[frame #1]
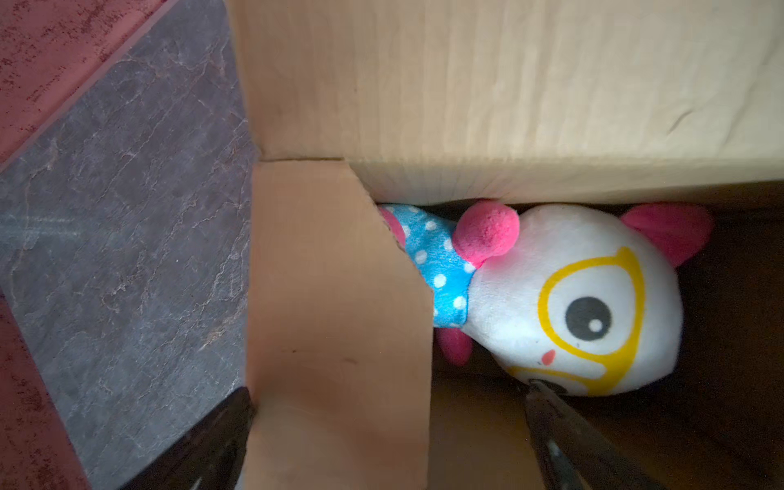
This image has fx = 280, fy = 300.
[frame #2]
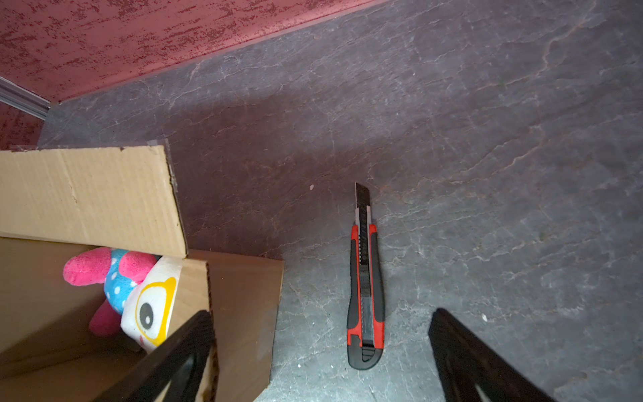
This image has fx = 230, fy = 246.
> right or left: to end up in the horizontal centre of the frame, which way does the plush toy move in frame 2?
right
